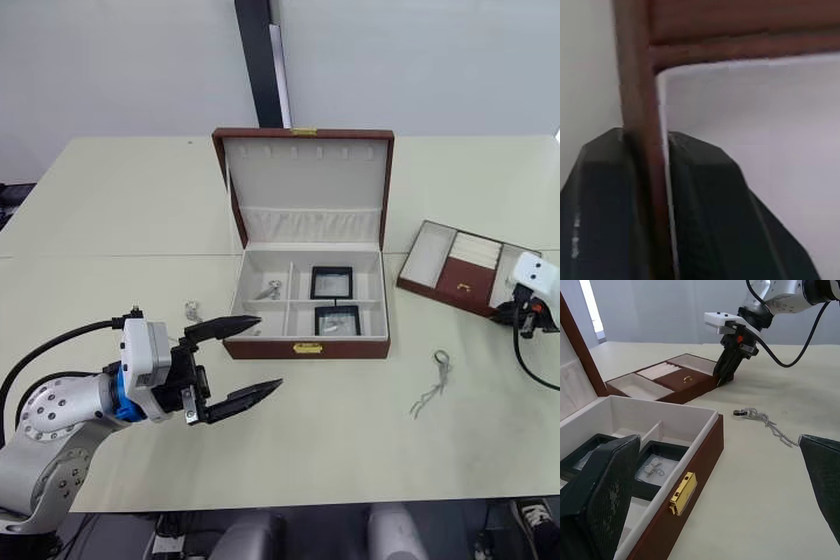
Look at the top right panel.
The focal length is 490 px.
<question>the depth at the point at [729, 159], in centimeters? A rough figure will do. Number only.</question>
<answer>8</answer>
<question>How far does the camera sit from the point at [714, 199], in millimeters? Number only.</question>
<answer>73</answer>
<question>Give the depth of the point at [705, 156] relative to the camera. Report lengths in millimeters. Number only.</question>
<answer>81</answer>
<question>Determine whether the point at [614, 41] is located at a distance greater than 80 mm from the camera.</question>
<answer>yes</answer>
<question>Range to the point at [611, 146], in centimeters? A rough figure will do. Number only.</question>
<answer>8</answer>
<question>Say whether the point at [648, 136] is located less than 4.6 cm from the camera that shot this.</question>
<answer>no</answer>
